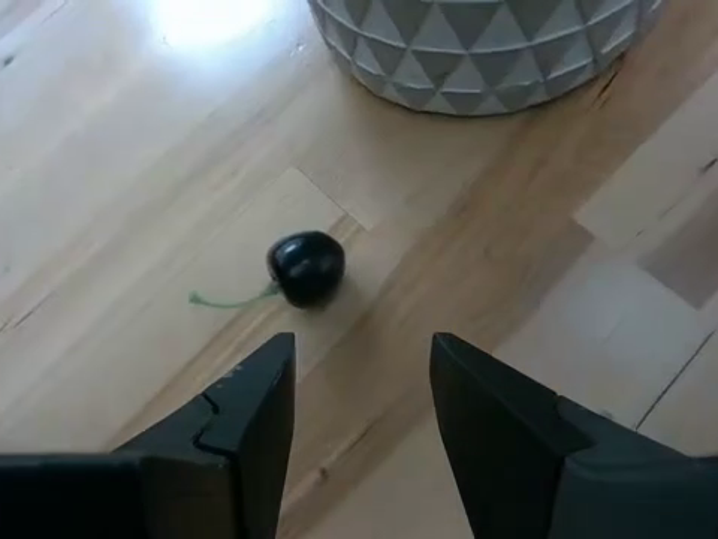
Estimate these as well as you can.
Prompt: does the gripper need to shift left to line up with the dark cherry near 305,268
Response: yes

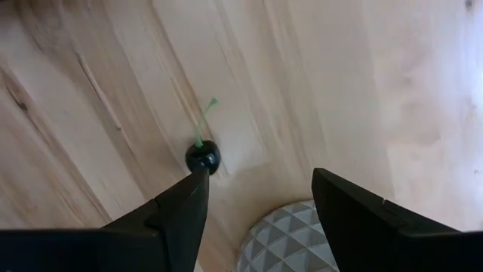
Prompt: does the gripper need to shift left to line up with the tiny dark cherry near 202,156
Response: yes

